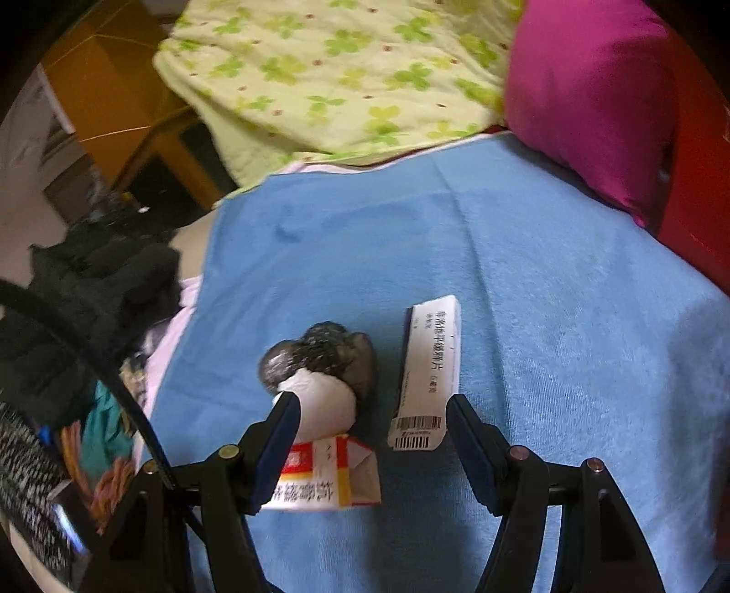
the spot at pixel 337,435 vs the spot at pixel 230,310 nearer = The spot at pixel 337,435.
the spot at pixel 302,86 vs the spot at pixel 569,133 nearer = The spot at pixel 569,133.
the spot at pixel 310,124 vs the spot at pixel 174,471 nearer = The spot at pixel 174,471.
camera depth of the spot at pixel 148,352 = 510 mm.
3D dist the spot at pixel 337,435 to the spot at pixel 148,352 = 612 mm.
